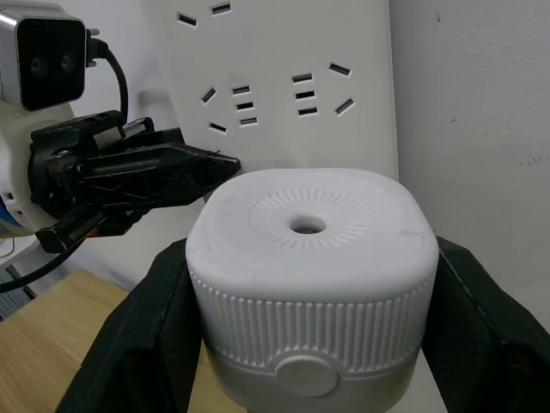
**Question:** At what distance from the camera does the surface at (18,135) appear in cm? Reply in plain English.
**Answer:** That's 17.3 centimeters.

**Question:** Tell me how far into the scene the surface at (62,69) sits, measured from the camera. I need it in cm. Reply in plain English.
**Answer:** Its depth is about 17.6 centimeters.

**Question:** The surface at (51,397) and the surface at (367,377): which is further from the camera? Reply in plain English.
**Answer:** The surface at (51,397) is further.

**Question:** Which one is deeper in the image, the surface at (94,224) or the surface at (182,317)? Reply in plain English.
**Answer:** I'd go with the surface at (94,224).

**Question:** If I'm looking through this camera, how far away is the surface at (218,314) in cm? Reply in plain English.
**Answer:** 6.9 centimeters from the camera.

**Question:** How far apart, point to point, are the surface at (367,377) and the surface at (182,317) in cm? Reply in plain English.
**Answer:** Straight line: 4.1 centimeters.

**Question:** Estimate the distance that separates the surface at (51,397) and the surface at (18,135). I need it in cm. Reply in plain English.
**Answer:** Roughly 41.6 centimeters in a straight line.

